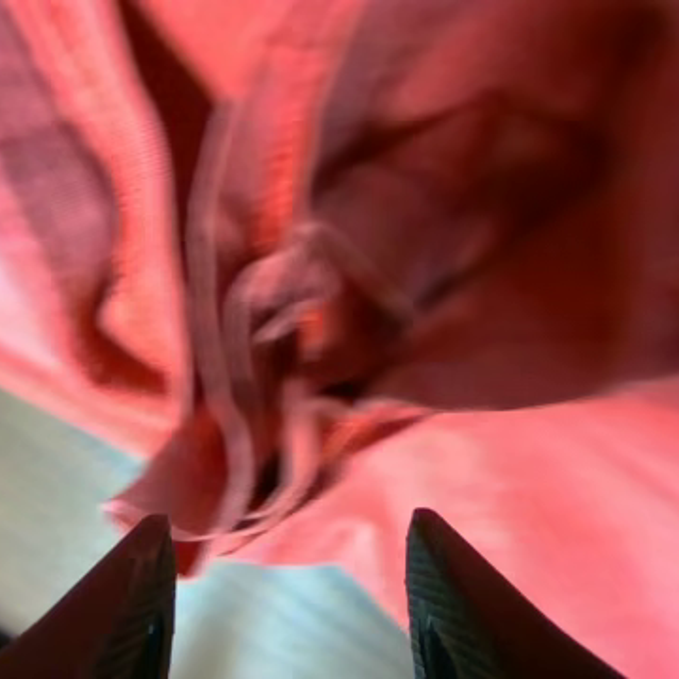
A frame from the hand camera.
What is the separation between the fingertips and the cloth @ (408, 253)? Answer in a sentence.
Answer:
From the fingertips, the distance to the cloth comes to 0.056m.
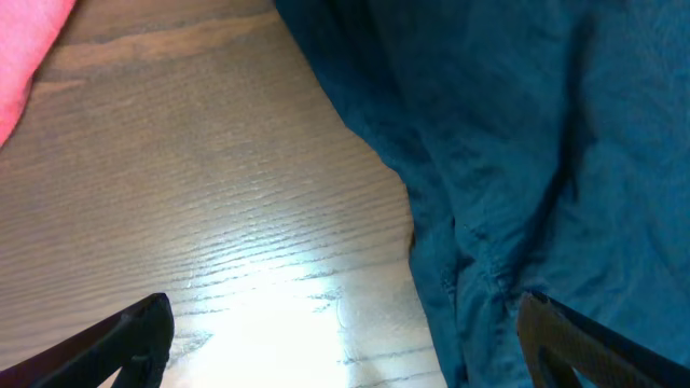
What is the separation between the fingertips and the cloth @ (513, 100)? Answer in a sentence.
Answer:
From the fingertips, the distance to the cloth @ (513, 100) comes to 0.181m.
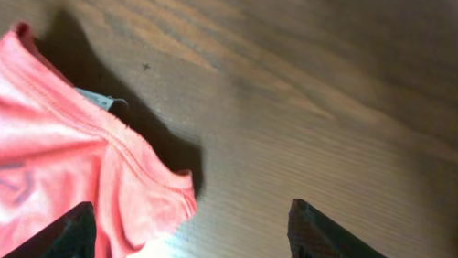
What is the separation between the fingertips and the orange fabric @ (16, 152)? Answer in a sentence.
Answer:
From the fingertips, the distance to the orange fabric comes to 0.193m.
